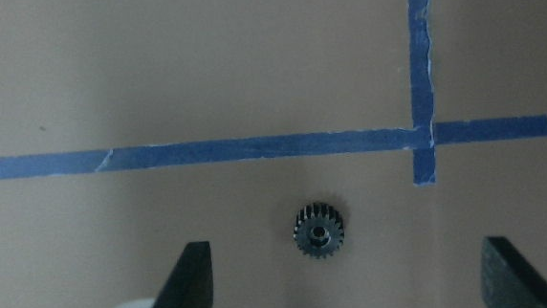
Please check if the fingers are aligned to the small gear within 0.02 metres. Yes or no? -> Yes
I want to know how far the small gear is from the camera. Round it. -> 0.19 metres
